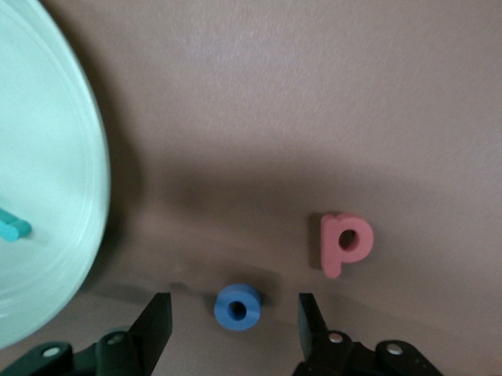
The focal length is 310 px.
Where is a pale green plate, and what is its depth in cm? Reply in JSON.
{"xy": [55, 170], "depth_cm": 14.7}
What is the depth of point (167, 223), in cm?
15.8
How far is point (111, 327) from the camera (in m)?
0.174
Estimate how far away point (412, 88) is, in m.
0.141
